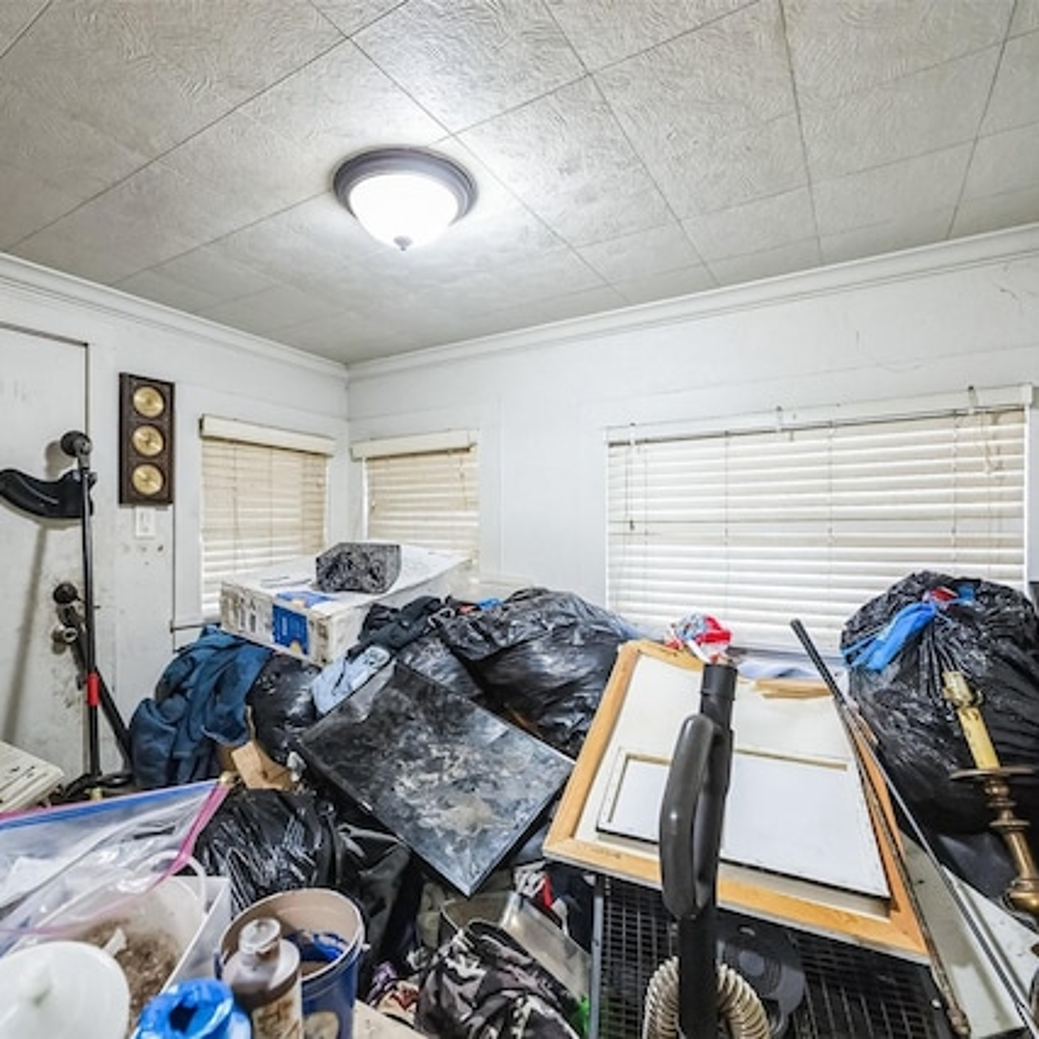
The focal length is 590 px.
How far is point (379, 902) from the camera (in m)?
1.510
